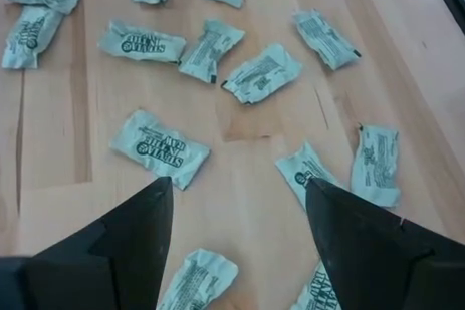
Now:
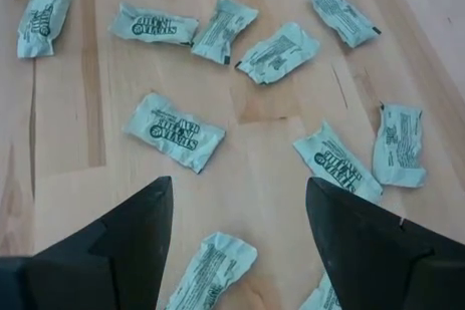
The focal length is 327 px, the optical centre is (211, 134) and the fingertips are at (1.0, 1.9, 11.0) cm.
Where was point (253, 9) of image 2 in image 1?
[240, 30]
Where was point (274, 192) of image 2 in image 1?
[256, 209]
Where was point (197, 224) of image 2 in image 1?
[181, 240]
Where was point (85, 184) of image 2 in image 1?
[71, 199]
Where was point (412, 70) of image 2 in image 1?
[389, 93]
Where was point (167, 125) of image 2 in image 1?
[153, 143]
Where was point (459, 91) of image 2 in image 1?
[433, 114]
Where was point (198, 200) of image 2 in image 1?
[182, 216]
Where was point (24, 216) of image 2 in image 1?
[9, 230]
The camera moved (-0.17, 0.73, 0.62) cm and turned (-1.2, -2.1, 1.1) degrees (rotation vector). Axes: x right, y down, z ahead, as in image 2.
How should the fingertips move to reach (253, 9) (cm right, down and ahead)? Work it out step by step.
Same point in image 1: (240, 30)
Lens distortion: small
With the camera's turn undone = (240, 30) rotated by (1.2, 2.1, -1.1) degrees = (250, 21)
Shift in y = 21 − 9 = 12 px
Pixels from centre = 21 − 134 = -113 px
Depth = (focal length × move down − pixels from centre × move ahead) / shift = (327 × 0.73 − (-113) × 0.62) / 12 = (238.71 − (-70.06)) / 12 = 308.77 / 12 = 25.7 cm
Right of the camera = (x − centre x) × depth / focal length = (253 − 211) × 25.7 / 327 = 3.3 cm
Down from the camera = (y − centre y) × depth / focal length = (9 − 134) × 25.7 / 327 = -9.8 cm
Offset = (right, down, depth) − fingertips = (3.3, -9.8, 25.7) − (1.0, 1.9, 11.0) = (2.3, -11.7, 14.7) cm
Would the fingertips close on that exact spot? no
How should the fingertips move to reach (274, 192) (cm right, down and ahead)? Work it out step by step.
Same point in image 1: (256, 209)
Lens distortion: small
With the camera's turn undone = (256, 209) rotated by (1.2, 2.1, -1.1) degrees = (269, 201)
Shift in y = 201 − 192 = 9 px, too small to triangulate
Estimated depth ≈ 20.0 cm
Right of the camera = (x − centre x) × depth / focal length = (274 − 211) × 20.0 / 327 = 3.9 cm
Down from the camera = (y − centre y) × depth / focal length = (192 − 134) × 20.0 / 327 = 3.5 cm
Offset = (right, down, depth) − fingertips = (3.9, 3.5, 20.0) − (1.0, 1.9, 11.0) = (2.9, 1.6, 9.0) cm
Would the fingertips close on that exact spot? no
